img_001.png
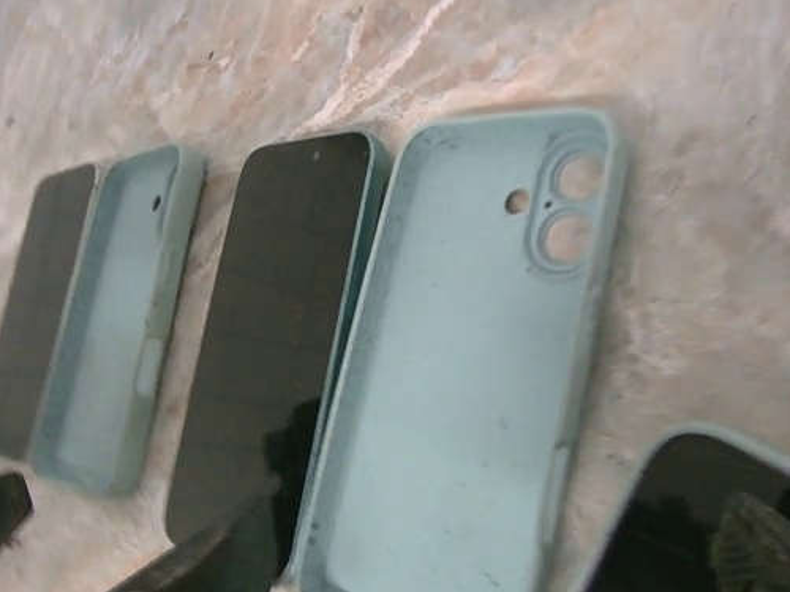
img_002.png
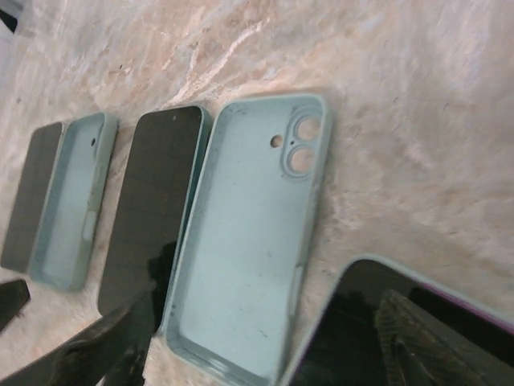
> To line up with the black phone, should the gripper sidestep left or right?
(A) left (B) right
(A) left
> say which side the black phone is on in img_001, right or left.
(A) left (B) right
(A) left
